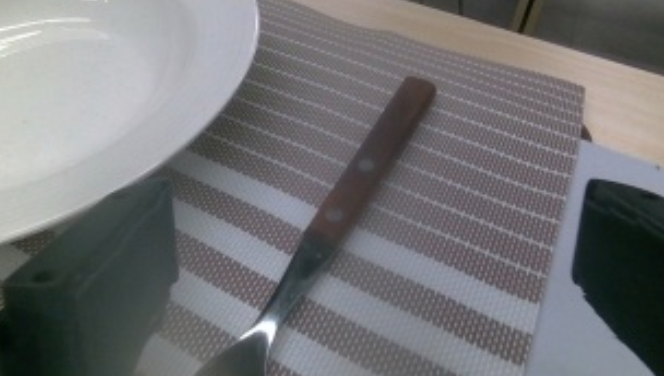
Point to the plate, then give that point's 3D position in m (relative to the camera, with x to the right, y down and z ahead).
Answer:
(22, 62), at (-0.153, -0.062, 0.231)

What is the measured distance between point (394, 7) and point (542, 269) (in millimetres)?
211

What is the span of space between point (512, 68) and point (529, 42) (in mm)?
42

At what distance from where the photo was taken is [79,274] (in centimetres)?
6.4

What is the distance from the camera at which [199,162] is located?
19.8 centimetres

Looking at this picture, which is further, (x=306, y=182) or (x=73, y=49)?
(x=73, y=49)

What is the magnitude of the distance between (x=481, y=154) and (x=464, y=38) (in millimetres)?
117

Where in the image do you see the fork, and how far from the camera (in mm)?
(350,195), 177 mm

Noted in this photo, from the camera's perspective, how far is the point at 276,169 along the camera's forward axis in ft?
0.644

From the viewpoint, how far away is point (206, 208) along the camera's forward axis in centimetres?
18.3

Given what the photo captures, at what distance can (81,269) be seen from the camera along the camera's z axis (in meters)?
0.065

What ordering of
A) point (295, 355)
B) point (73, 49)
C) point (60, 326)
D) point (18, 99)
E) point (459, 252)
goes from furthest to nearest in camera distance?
point (73, 49) > point (18, 99) > point (459, 252) > point (295, 355) > point (60, 326)

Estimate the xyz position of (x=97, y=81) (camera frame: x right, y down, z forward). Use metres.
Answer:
(-0.111, -0.050, 0.221)

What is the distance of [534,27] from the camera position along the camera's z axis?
1.329m

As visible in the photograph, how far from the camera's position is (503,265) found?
0.555 ft

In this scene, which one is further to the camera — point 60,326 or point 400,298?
point 400,298

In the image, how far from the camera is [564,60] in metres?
0.277

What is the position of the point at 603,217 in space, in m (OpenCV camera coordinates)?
(0.052, 0.006, 0.091)

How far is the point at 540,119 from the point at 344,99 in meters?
0.092
